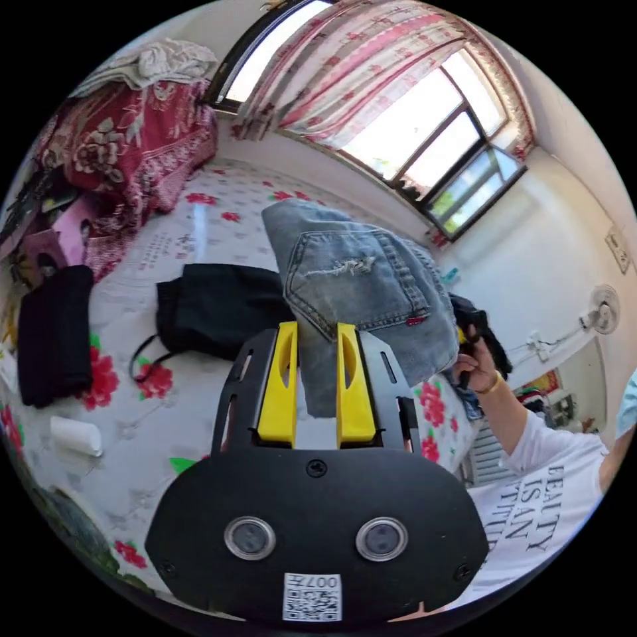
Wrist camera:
What is the direct line distance between the surface at (275, 339) and the surface at (271, 273) (inches)? 17.4 in
The surface at (468, 262) from the surface at (347, 205), distance (inches)? 54.5 in
Is the surface at (468, 262) in front of the surface at (352, 159), as seen from the camera? (Y/N) N
Identify whichever of the surface at (180, 329) and the surface at (381, 438) lies farther from the camera. The surface at (180, 329)
Which is the more distant of the surface at (347, 205) and the surface at (271, 273)? The surface at (347, 205)
I want to know how far the surface at (275, 339) is from the camera. (Unit: inches) 4.0 in
